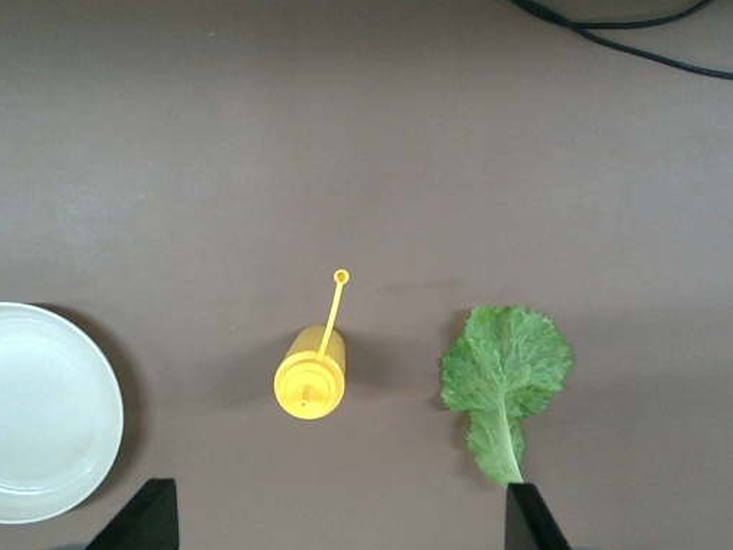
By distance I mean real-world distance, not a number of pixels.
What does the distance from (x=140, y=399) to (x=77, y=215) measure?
176mm

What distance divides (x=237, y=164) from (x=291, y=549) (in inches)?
14.35

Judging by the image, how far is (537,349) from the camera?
0.511 metres

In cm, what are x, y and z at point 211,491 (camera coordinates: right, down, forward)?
(-14.6, 20.4, 52.6)

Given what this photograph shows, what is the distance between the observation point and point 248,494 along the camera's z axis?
0.526 meters

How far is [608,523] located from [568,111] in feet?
1.306

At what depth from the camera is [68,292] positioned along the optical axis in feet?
1.687

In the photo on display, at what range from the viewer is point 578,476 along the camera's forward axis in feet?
1.741

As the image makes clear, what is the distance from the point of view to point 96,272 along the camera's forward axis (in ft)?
1.685

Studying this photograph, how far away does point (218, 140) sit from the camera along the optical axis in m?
0.510

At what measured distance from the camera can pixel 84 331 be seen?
0.516m

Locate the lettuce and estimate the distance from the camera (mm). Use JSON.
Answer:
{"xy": [505, 376], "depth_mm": 502}

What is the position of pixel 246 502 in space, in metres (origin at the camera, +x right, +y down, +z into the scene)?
(-0.114, 0.216, 0.527)

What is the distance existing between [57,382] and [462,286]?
0.380 metres

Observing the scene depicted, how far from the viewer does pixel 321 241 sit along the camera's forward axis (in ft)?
1.692
